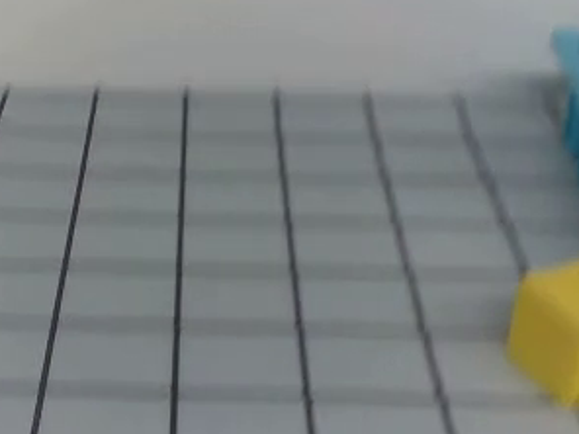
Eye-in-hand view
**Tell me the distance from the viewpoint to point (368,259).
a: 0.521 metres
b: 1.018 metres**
a

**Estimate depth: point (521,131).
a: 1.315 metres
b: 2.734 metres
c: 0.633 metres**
c

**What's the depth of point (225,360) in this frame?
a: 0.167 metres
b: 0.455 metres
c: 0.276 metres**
b

